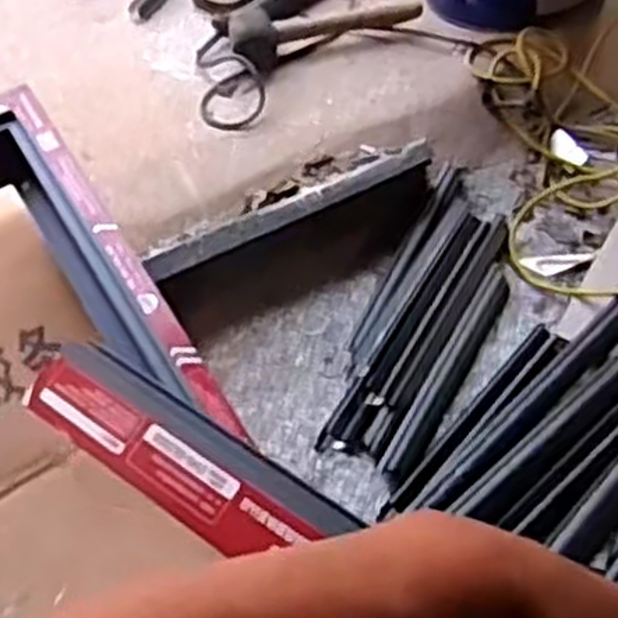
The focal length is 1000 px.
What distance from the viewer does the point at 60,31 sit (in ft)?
4.87

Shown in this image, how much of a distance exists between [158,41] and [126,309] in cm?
59.9

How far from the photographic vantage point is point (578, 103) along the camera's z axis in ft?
4.16

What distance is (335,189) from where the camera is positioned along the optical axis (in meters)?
1.13

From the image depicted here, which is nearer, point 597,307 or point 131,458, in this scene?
point 131,458

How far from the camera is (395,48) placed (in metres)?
1.34

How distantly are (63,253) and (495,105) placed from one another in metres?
0.56

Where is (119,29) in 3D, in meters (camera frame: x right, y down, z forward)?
(-0.270, -0.404, 1.464)

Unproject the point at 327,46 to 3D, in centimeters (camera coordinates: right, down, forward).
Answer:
(2.6, -36.0, 135.9)

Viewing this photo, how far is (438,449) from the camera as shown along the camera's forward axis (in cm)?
100.3

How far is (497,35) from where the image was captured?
1317 mm

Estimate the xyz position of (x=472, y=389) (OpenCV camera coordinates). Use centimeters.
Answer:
(17.5, 8.6, 105.7)

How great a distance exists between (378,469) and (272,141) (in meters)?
0.45

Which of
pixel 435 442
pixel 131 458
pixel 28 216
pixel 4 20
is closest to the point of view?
pixel 131 458

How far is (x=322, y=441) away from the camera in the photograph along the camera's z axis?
1030 millimetres

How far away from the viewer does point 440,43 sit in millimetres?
1331

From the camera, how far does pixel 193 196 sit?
3.898 ft

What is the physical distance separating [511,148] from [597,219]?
0.476ft

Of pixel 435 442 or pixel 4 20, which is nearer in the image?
pixel 435 442

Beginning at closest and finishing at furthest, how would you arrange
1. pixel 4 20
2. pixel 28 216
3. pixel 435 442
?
1. pixel 435 442
2. pixel 28 216
3. pixel 4 20

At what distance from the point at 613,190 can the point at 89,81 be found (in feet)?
2.36

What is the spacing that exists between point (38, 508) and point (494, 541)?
72.6 cm
